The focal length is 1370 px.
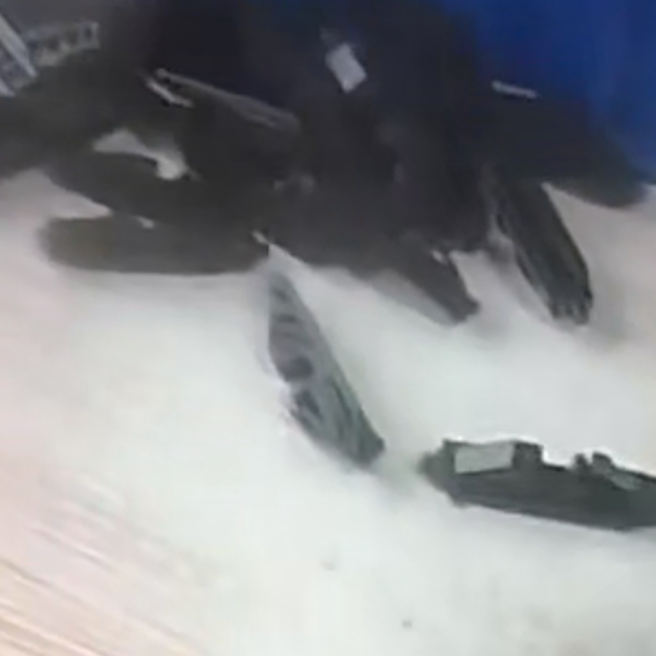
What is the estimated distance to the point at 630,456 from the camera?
17.97 inches

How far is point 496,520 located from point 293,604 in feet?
0.234

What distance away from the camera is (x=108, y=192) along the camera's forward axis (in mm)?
524

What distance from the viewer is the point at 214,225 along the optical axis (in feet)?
1.684

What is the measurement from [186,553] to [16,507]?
0.059 metres

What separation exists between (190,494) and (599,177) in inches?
7.76

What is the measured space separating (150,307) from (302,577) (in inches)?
4.75

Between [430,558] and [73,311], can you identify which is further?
[73,311]

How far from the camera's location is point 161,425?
467 mm

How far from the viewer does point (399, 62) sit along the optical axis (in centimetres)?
52.1

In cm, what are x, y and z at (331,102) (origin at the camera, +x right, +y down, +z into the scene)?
(0.1, -8.5, 52.1)

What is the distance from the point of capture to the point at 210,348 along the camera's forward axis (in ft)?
1.586

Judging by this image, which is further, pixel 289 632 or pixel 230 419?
pixel 230 419

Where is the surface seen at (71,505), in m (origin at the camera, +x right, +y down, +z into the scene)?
(-0.084, 0.058, 0.448)

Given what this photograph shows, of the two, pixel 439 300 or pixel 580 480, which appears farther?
pixel 439 300

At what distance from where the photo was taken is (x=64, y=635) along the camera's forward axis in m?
0.418

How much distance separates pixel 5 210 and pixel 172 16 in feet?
0.336

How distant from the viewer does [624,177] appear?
52.0 cm

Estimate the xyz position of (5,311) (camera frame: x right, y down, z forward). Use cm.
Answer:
(-11.7, -0.6, 49.8)

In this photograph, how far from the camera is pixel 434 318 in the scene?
1.626ft
